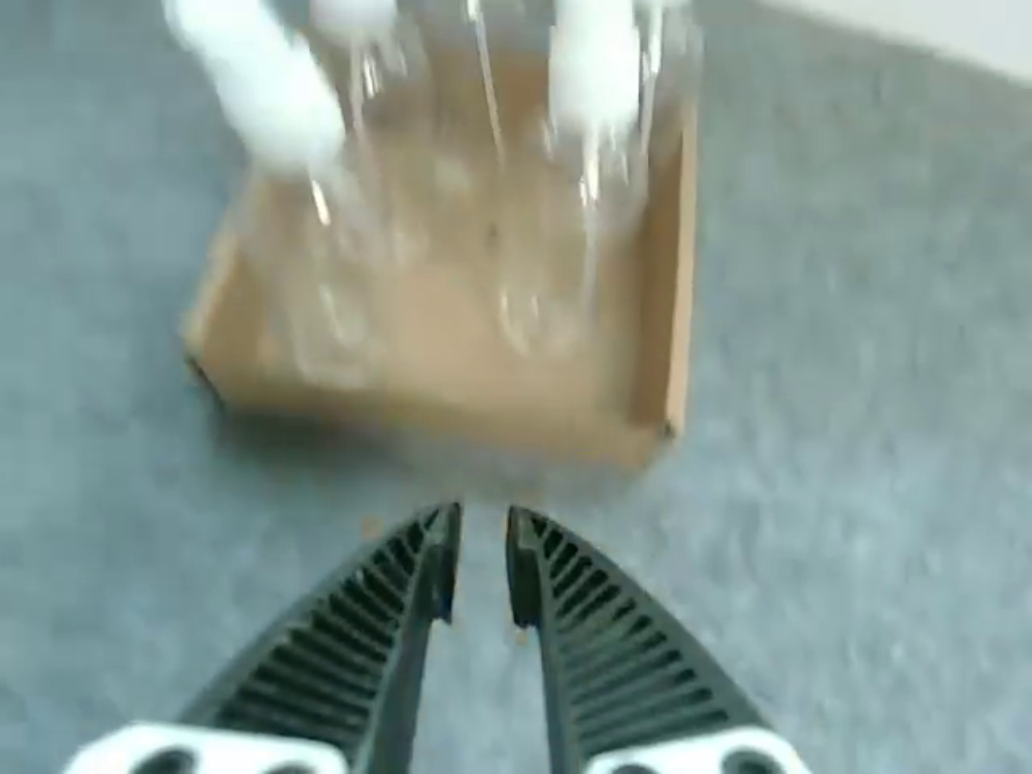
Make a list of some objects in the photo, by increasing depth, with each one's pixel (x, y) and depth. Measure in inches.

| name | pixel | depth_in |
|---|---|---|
| brown cardboard box | [449, 371] | 10.5 |
| clear plastic spray bottle | [578, 202] | 12.1 |

